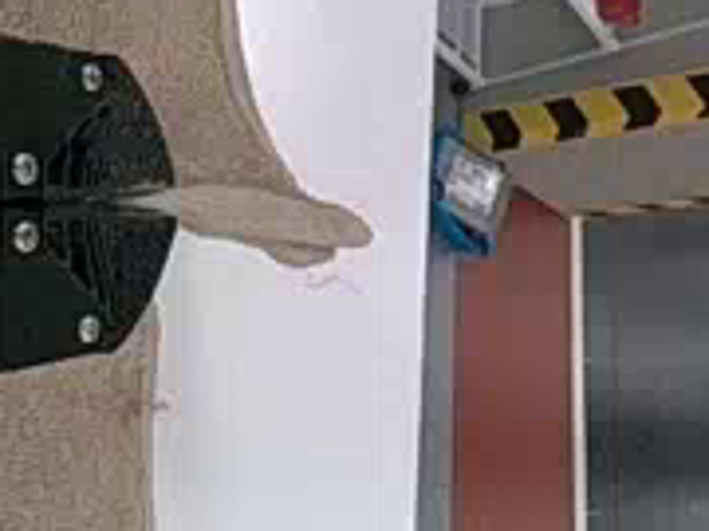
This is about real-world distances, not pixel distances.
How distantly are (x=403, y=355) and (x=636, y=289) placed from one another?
3.427 m

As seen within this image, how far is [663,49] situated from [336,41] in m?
1.779

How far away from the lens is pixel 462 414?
2.305m

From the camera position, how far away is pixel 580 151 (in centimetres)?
225.9

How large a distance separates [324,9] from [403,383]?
0.201 metres

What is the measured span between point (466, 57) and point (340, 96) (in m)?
1.845

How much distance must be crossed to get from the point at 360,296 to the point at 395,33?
15.9 centimetres

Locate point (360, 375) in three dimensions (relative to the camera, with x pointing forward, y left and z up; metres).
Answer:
(0.436, -0.005, -0.054)

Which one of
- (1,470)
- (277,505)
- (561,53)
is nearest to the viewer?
(1,470)

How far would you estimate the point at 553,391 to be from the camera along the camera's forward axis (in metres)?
2.814

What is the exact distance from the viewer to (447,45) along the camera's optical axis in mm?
2123

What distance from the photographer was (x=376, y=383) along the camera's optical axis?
1.463 ft

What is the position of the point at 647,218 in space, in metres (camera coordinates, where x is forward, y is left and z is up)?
(4.002, -1.425, 0.228)

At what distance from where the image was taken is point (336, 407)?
0.419 metres

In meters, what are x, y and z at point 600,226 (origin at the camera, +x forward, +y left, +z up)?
(3.383, -1.004, 0.160)

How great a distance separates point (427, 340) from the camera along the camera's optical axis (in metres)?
2.162

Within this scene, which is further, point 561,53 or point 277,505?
point 561,53

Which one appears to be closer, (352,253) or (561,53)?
(352,253)

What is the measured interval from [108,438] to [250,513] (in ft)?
0.312

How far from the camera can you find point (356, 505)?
0.426 m

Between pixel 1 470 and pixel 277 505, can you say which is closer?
pixel 1 470

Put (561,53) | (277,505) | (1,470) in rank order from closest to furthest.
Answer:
1. (1,470)
2. (277,505)
3. (561,53)

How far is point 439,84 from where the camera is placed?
222.9 cm
